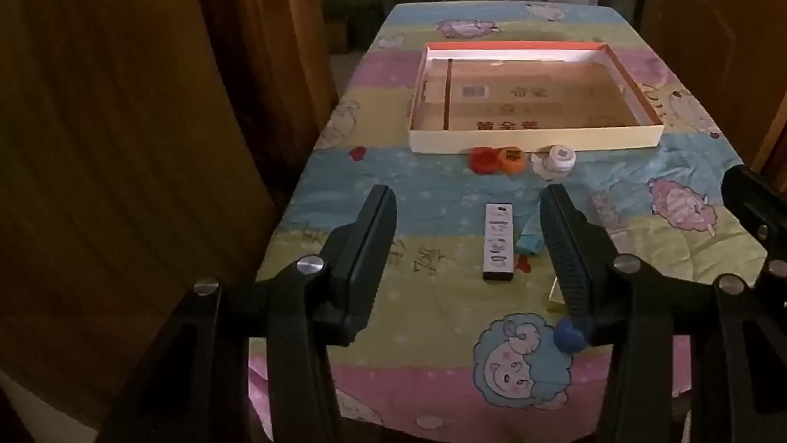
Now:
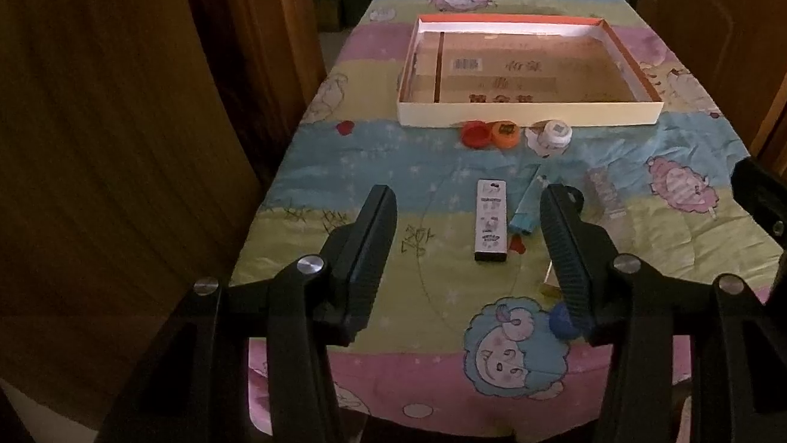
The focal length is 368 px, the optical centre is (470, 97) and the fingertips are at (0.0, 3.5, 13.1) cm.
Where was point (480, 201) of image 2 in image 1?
[488, 224]
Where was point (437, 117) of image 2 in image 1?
[446, 144]
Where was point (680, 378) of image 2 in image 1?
[680, 386]
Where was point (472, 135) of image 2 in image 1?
[480, 161]
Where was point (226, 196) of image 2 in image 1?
[241, 218]
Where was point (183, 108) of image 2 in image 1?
[202, 134]
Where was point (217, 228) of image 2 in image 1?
[232, 249]
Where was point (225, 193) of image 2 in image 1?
[240, 216]
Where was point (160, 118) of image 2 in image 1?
[180, 144]
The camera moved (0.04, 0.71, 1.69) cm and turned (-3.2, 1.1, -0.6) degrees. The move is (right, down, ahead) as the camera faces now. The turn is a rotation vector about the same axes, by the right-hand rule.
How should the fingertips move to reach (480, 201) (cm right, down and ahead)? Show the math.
Match in image 1: (488, 224)
Lens distortion: small
Without the rotation = (488, 224) rotated by (3.2, -1.1, 0.6) degrees = (479, 201)
Disparity in x = 479 - 480 = -1 px, too small to triangulate
Depth ~ 30.3 cm
Right of the camera ~ 0.9 cm
Down from the camera ~ 8.8 cm
Offset = (right, down, depth) - fingertips = (0.9, 8.8, 30.3) - (0.0, 3.5, 13.1) = (0.9, 5.3, 17.2) cm
Would closing now pinch that exact spot? no
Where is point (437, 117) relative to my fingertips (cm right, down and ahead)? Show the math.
Match in image 1: (446, 144)
Lens distortion: small
Without the rotation = (446, 144) rotated by (3.2, -1.1, 0.6) degrees = (439, 123)
Disparity in y = 123 - 117 = 6 px, too small to triangulate
Depth ~ 38.3 cm
Right of the camera = (x - centre x) * depth / focal length = (437 - 470) * 38.3 / 368 = -3.4 cm
Down from the camera = (y - centre y) * depth / focal length = (117 - 97) * 38.3 / 368 = 2.1 cm
Offset = (right, down, depth) - fingertips = (-3.4, 2.1, 38.3) - (0.0, 3.5, 13.1) = (-3.4, -1.4, 25.2) cm
Would closing now pinch that exact spot? no
